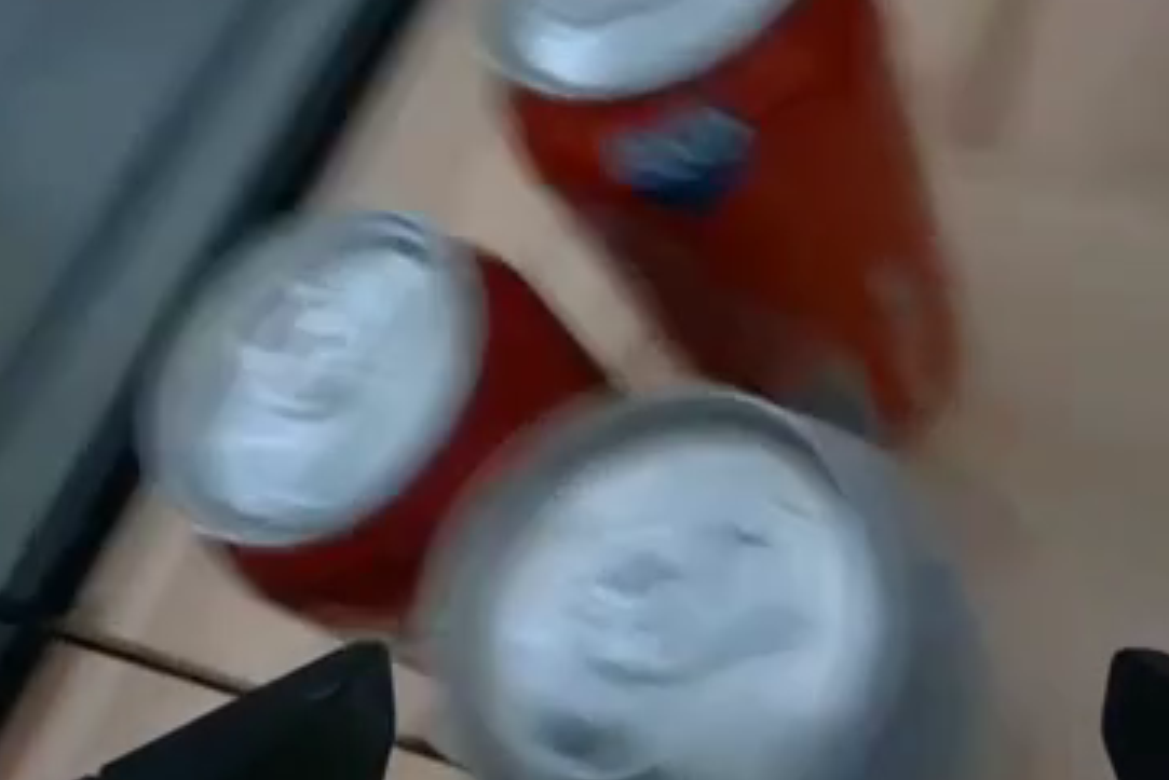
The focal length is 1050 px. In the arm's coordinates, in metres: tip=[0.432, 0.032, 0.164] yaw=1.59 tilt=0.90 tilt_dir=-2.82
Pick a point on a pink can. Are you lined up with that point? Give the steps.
Pink can: at (691, 655)
Going straight down, the gripper lands at: (761, 701)
Offset right in the image ≈ -0.003 m
Offset up in the image ≈ 0.000 m
Image right, in the arm's axes = (cos(yaw), sin(yaw)) = (cos(1.59), sin(1.59)) = (-0.019, 1.000)
Image up, in the arm's axes = (-sin(yaw), cos(yaw)) = (-1.000, -0.019)
Move = offset right * image right + offset up * image up = -0.003 * (-0.019, 1.000) + 0.000 * (-1.000, -0.019) = (0.000, -0.003) m
New position = tip + move = (0.432, 0.032) + (0.000, -0.003) = (0.432, 0.029) m
Distance to move = sqrt(0.000^2 + (-0.003)^2) = 0.003 m
Lined up (within 0.02 m)? 0.003 < 0.02, so yes
